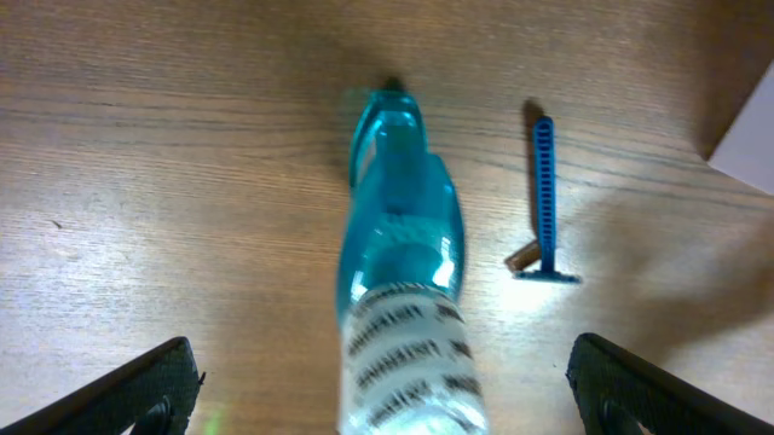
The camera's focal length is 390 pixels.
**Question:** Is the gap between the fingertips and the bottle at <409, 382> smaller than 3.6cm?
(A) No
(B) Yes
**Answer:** (B)

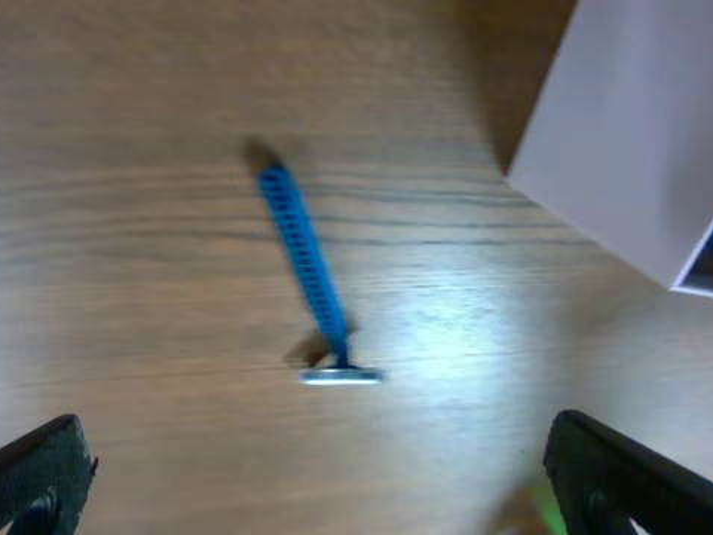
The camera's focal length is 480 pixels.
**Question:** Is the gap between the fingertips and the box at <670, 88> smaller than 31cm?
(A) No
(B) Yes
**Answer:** (B)

